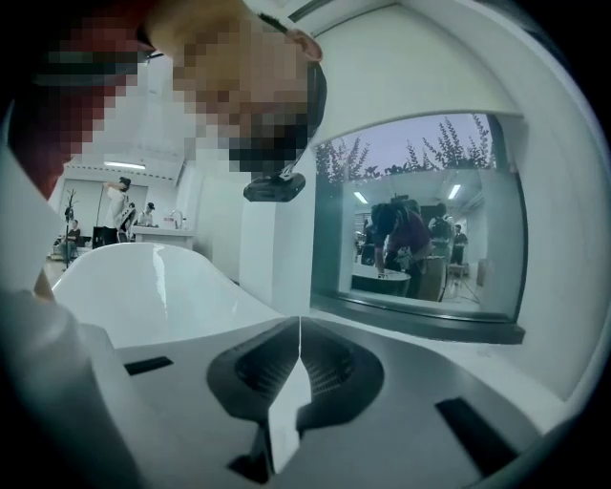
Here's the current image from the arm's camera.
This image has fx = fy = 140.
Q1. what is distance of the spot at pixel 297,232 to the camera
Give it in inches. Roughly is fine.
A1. 20 in.

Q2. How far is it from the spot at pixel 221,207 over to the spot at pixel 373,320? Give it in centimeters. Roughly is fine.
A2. 132 cm.

